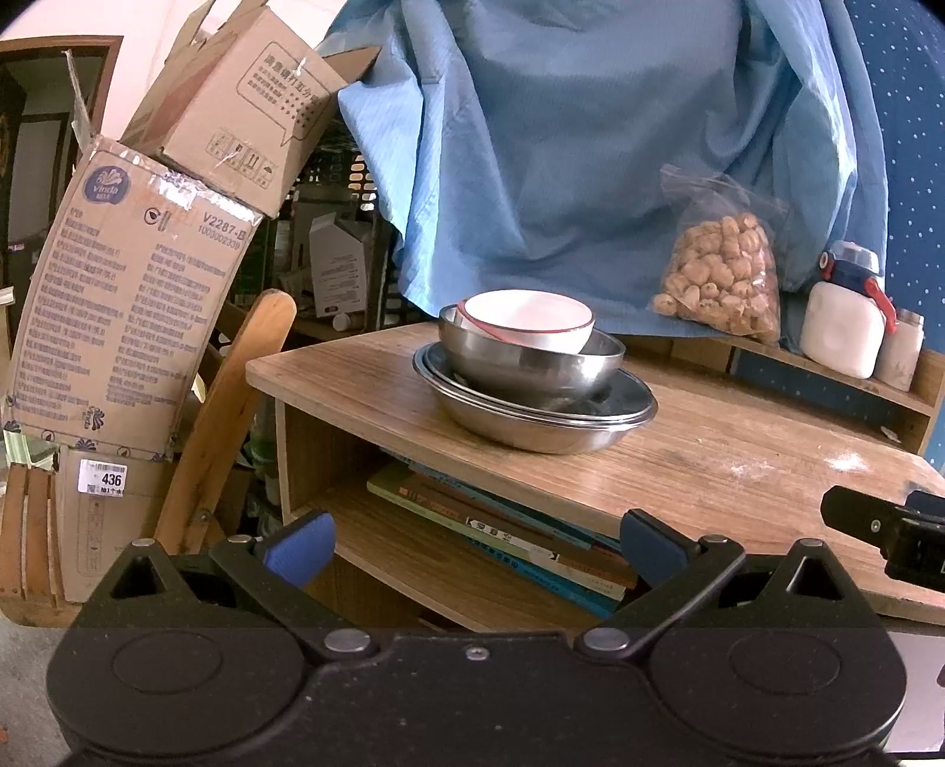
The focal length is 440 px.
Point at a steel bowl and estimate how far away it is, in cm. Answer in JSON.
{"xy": [543, 379], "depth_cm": 25.3}
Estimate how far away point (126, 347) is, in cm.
31.6
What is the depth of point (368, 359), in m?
0.364
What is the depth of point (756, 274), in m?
0.425
